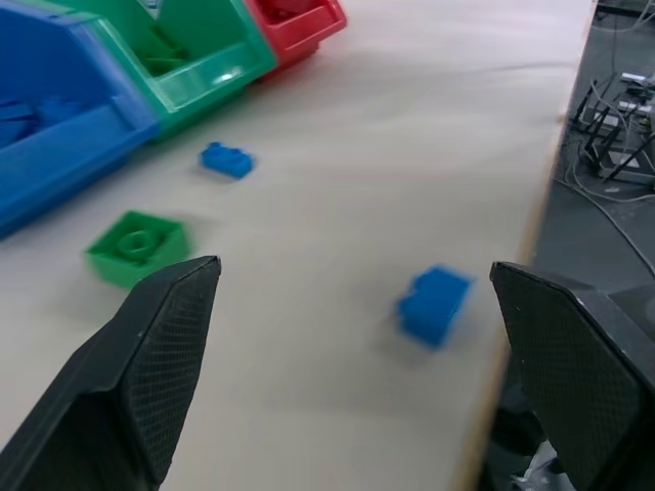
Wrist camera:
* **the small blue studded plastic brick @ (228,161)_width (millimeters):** 16
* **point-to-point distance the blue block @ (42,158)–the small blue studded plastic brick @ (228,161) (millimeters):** 94
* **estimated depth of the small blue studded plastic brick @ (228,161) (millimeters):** 244
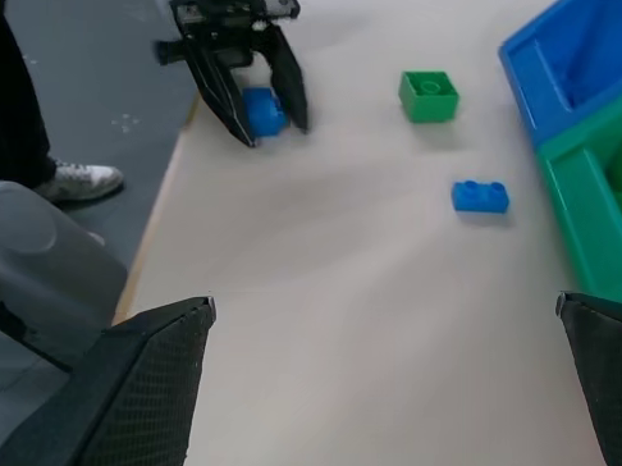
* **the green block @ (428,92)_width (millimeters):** 39
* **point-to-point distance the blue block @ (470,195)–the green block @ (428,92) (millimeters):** 91
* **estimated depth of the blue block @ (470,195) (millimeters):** 290
